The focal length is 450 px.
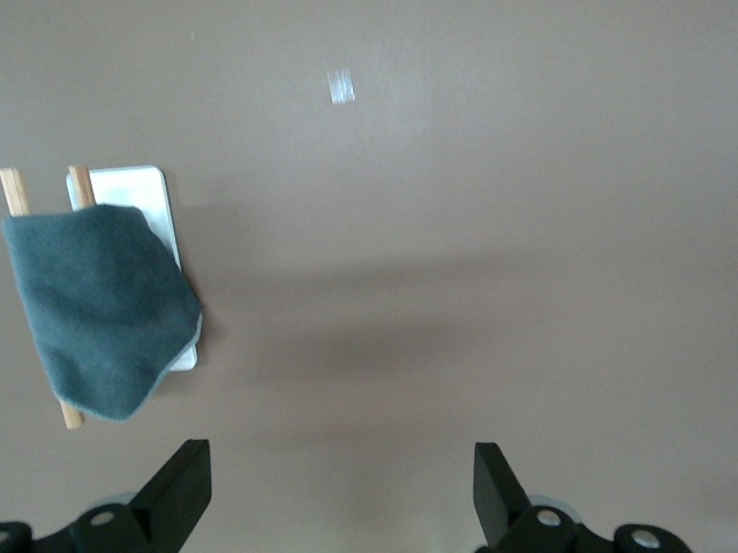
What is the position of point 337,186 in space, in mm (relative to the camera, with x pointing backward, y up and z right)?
(-496, 106, -39)

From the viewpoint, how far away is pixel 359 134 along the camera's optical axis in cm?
48.3

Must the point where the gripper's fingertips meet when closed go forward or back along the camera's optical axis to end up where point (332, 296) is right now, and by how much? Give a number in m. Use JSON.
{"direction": "forward", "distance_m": 0.361}

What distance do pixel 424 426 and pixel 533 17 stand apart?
47.9 cm

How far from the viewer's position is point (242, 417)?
562 mm

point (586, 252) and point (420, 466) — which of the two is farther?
point (420, 466)

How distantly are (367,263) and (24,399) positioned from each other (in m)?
0.466

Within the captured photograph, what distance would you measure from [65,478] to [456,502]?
517 millimetres

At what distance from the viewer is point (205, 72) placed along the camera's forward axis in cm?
46.8

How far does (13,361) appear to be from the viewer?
54.7 centimetres

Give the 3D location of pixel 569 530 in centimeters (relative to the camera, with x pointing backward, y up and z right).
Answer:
(-9.9, -5.6, 4.4)

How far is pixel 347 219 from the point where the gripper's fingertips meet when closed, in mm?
365

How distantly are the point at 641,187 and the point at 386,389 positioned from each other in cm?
37.5

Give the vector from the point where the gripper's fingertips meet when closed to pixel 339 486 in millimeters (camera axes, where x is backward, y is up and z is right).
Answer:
(-421, -208, -33)

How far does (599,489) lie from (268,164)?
0.586m

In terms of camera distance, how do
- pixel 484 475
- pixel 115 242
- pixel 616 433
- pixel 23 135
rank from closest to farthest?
1. pixel 484 475
2. pixel 115 242
3. pixel 23 135
4. pixel 616 433

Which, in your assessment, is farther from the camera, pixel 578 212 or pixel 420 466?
pixel 420 466

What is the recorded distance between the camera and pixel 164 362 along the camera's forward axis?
0.457 meters

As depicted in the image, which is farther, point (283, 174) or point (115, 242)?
point (283, 174)

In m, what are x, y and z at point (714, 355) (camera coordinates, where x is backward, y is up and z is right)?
(-0.541, -0.090, 0.418)

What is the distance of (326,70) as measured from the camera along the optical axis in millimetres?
468

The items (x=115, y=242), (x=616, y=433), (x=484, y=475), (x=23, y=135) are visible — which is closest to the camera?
(x=484, y=475)

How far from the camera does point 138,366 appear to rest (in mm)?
436

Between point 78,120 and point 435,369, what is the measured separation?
0.490 metres

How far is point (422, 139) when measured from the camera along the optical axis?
484mm

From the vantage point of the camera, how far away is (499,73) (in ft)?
1.536

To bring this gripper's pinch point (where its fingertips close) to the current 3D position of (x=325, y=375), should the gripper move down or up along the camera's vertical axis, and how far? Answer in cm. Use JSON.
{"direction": "down", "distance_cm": 5.2}
